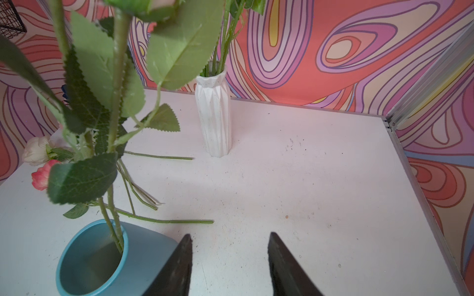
Question: How far sideways must you move the gripper to be aligned with the white vase at (214, 115)? Use a full sentence.
Answer: Relative to the jaws, the side-to-side position of the white vase at (214, 115) is 1.5 inches to the left.

Question: How much does the wrist need to advance for the fingertips to be even with the blue vase at (148, 253)? Use a full sentence.
Answer: The forward distance from the fingertips along the tool axis to the blue vase at (148, 253) is 2.9 inches.

Question: tcp to the white vase at (214, 115) along the approach axis, how far
Use a full sentence.
Answer: The remaining forward travel before the fingers are even with the white vase at (214, 115) is 12.3 inches.

Question: lateral delta fingertips to the blue vase at (148, 253)
Use a full sentence.
Answer: Centering the tool tip on the blue vase at (148, 253) calls for a sideways translation of 4.2 inches to the left.

